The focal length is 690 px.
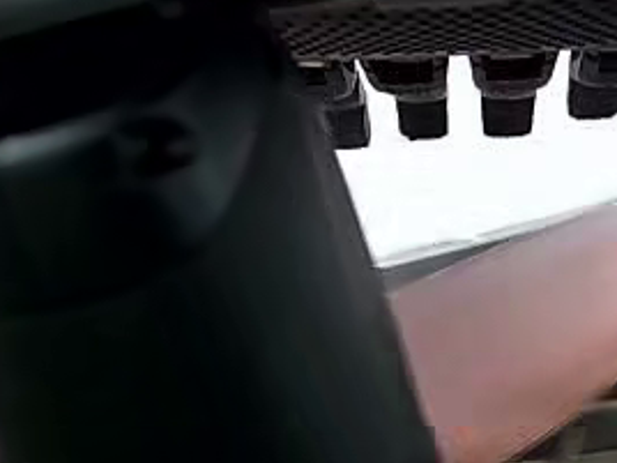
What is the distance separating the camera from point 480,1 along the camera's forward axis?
68 millimetres

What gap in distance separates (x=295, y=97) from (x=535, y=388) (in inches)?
3.89

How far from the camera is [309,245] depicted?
59 mm

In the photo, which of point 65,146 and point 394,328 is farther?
point 394,328

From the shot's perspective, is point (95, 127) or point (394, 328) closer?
point (95, 127)

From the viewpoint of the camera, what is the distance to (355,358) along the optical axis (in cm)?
6.3

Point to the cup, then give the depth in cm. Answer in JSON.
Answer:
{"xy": [553, 321], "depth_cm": 13.7}

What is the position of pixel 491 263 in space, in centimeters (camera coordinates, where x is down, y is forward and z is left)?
(0.7, 14.7, -4.0)

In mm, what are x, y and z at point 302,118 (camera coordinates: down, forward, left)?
(-10, 63, 0)

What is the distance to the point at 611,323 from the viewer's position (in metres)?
0.134

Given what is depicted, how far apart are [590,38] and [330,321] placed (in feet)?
0.153

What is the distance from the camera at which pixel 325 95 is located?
0.402ft

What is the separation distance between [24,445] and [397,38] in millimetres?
56

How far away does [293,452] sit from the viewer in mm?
57

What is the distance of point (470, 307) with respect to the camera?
14.1 centimetres

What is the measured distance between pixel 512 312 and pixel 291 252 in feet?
0.304

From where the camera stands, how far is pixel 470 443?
0.467ft

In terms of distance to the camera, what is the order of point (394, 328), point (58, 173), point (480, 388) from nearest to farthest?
point (58, 173)
point (394, 328)
point (480, 388)
